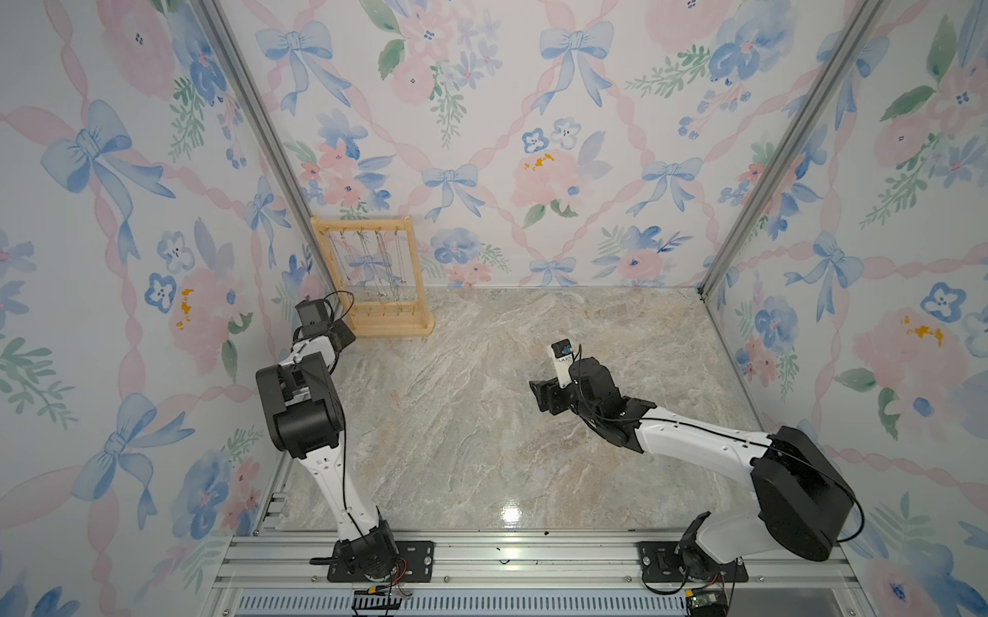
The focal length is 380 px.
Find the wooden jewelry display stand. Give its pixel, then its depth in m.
(406, 319), 1.128 m
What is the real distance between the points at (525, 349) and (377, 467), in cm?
48.7
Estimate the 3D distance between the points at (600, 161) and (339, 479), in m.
0.886
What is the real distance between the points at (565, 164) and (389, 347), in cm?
67.9
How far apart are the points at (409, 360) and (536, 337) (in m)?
0.368
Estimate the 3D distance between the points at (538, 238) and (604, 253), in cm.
21.2
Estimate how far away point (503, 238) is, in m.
1.122
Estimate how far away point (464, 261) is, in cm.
119.0
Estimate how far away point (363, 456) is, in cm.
89.5
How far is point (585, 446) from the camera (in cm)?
91.1
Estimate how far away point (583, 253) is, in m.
1.164
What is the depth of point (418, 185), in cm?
100.0
